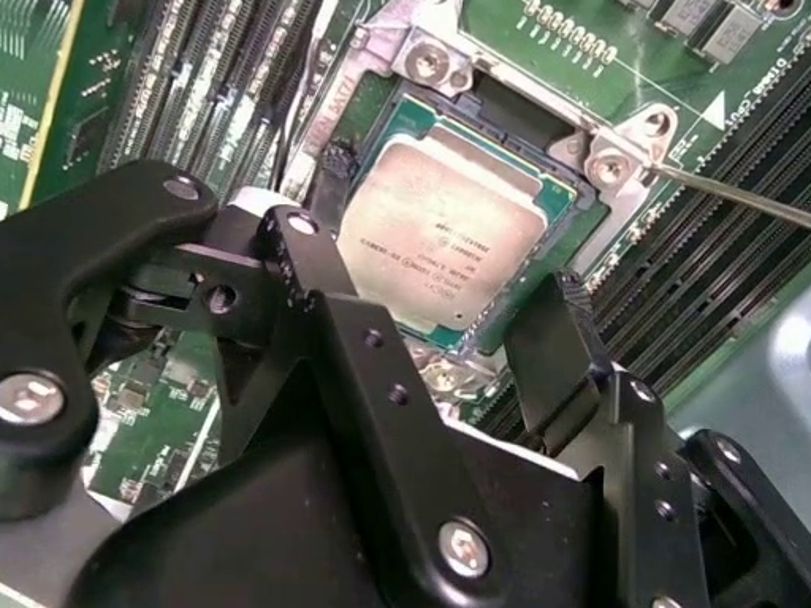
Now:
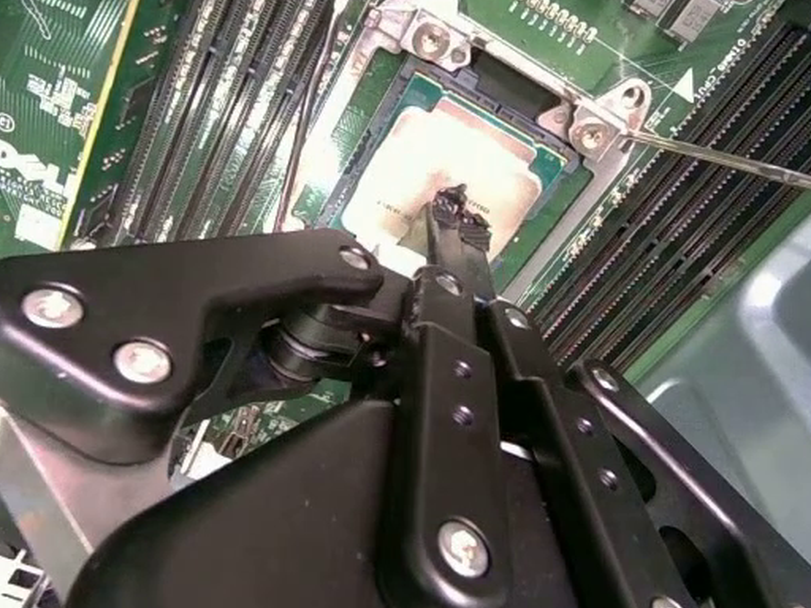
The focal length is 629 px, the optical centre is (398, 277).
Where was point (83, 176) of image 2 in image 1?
hidden
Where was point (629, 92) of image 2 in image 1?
[652, 119]
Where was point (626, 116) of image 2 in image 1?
[648, 145]
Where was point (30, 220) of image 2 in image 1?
out of view
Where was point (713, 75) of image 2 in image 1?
[748, 99]
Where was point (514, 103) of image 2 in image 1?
[521, 132]
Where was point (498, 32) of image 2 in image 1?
[503, 52]
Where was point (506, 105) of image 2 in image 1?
[512, 134]
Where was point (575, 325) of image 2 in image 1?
hidden
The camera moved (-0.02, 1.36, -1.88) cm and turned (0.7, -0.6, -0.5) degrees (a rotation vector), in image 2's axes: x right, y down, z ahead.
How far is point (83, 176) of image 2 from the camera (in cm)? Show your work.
In image 1: hidden, so can't triangulate
Depth ≈ 13.7 cm
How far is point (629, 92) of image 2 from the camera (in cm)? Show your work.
In image 1: (652, 119)
Lens distortion: small
With the camera's turn undone = (652, 119) rotated by (-0.7, 0.6, 0.5) degrees = (660, 129)
Disparity in y = 129 − 92 = 37 px
Pixels from centre = 129 − 277 = -148 px
Depth = (focal length × move down − pixels from centre × move ahead) ÷ disparity = (629 × 1.36 − (-148) × (-1.88)) ÷ 37 = (855.44 − 278.24) ÷ 37 = 577.2 ÷ 37 = 15.6 cm
